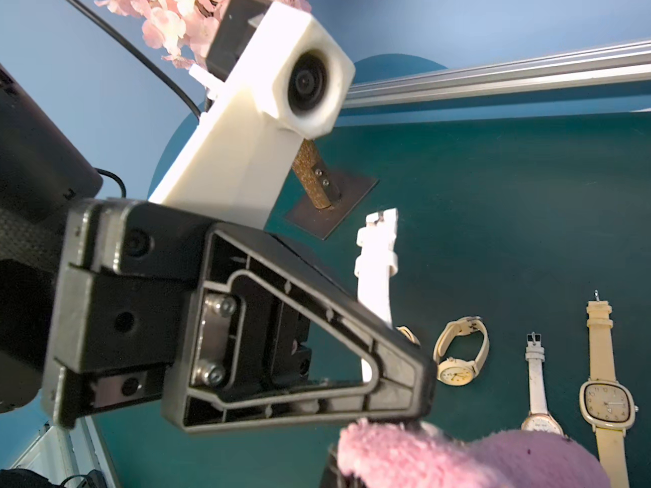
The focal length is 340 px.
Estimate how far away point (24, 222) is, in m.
0.127
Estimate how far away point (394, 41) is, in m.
0.597
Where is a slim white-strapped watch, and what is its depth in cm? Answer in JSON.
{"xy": [456, 371], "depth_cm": 32.3}
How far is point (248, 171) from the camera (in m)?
0.128
